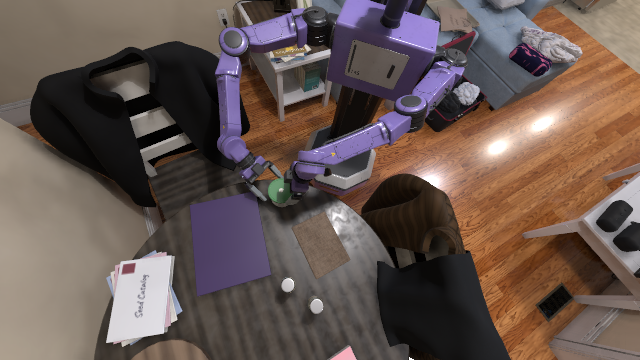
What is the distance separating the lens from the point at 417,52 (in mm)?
753

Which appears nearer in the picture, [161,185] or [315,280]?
[315,280]

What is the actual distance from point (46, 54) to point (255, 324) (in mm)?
2048

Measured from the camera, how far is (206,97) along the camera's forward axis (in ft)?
3.204

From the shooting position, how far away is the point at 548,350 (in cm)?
147.9

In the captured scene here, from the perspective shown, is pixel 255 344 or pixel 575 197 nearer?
pixel 255 344

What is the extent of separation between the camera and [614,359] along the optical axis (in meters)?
1.189

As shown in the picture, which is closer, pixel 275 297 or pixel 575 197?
pixel 275 297

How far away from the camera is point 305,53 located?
1502 mm

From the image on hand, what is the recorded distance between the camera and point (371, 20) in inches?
30.09

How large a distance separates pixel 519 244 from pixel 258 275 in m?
1.952

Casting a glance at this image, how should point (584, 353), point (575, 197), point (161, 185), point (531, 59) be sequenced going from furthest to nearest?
point (575, 197), point (531, 59), point (584, 353), point (161, 185)

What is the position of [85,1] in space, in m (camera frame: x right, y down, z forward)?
(-1.329, -1.012, 1.326)

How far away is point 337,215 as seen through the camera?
90.3 cm

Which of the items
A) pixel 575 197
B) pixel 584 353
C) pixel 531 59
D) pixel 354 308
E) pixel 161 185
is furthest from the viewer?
pixel 575 197

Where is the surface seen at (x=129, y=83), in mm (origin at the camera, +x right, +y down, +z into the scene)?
(-674, -341, 828)

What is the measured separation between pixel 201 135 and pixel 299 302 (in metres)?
0.861

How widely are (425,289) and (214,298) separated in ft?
2.106

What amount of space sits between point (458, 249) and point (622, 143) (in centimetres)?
311.1

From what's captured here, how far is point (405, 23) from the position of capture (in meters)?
0.777

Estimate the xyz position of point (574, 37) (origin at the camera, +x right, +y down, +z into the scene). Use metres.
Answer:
(3.176, -1.778, 2.920)

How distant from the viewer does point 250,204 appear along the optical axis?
2.859 feet

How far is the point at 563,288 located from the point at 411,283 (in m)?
1.766
